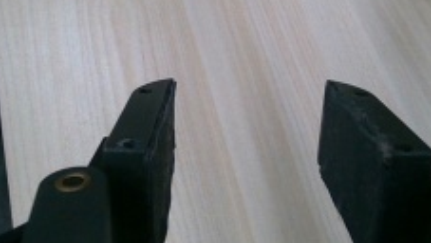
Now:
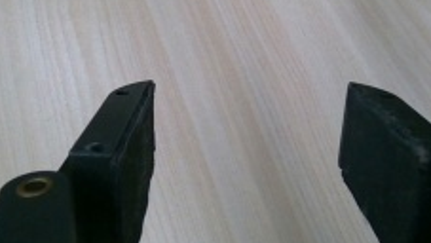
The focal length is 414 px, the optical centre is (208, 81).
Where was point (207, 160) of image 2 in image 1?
[237, 176]
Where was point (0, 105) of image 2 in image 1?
[38, 104]
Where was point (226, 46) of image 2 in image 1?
[263, 66]
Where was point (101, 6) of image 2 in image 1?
[142, 16]
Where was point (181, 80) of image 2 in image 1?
[216, 96]
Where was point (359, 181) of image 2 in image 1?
on the gripper
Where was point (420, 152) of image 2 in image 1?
on the gripper
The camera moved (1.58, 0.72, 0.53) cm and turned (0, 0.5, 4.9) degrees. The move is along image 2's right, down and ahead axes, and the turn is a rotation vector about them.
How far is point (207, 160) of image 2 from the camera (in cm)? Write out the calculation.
Match in image 1: (237, 176)
Lens distortion: small
With the camera's turn undone = (237, 176) rotated by (0, -0.5, -4.9) degrees = (241, 173)
Disparity in x = 241 - 207 = 34 px
Pixels from centre = 241 - 208 = 33 px
Depth = (focal length * move right - pixels from centre * move ahead) / disparity = (414 * 1.58 - 33 * 0.53) / 34 = (654.12 - 17.49) / 34 = 636.63 / 34 = 18.7 cm
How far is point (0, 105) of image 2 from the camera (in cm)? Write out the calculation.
Match in image 1: (38, 104)
Lens distortion: small
With the camera's turn undone = (38, 104) rotated by (0, -0.5, -4.9) degrees = (36, 119)
Disparity in x = 36 - 0 = 36 px
Pixels from centre = 36 - 208 = -172 px
Depth = (focal length * move right - pixels from centre * move ahead) / disparity = (414 * 1.58 - (-172) * 0.53) / 36 = (654.12 - (-91.16)) / 36 = 745.28 / 36 = 20.7 cm
